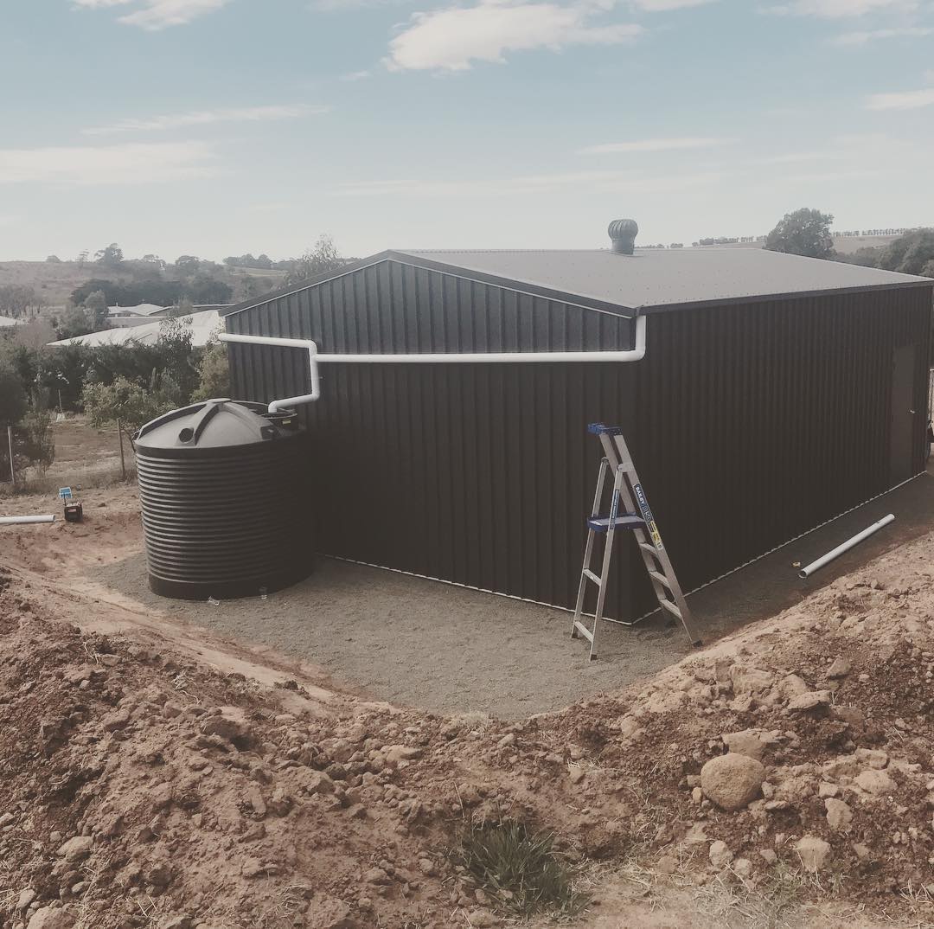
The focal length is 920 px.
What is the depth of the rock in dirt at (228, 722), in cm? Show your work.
Edge pixels: (199, 727), (251, 727)
Physical span: about 31.6 cm
Apparent span = 251 - 199 = 52 px
Depth = focal length * physical span / apparent span = 920 * 31.6 / 52 = 559.1 cm
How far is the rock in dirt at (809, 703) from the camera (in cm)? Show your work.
Edge pixels: (787, 706), (830, 696)
Physical span: about 27.1 cm
Apparent span = sqrt((830 - 787)^2 + (706 - 696)^2) = 44 px
Depth = focal length * physical span / apparent span = 920 * 27.1 / 44 = 566.6 cm
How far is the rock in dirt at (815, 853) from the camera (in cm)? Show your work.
Edge pixels: (812, 836), (812, 872)
Physical span: about 18.2 cm
Apparent span = 872 - 836 = 36 px
Depth = focal length * physical span / apparent span = 920 * 18.2 / 36 = 465.1 cm
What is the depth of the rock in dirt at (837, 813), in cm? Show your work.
Edge pixels: (838, 798), (838, 832)
Physical span: about 17.4 cm
Apparent span = 832 - 798 = 34 px
Depth = focal length * physical span / apparent span = 920 * 17.4 / 34 = 470.8 cm
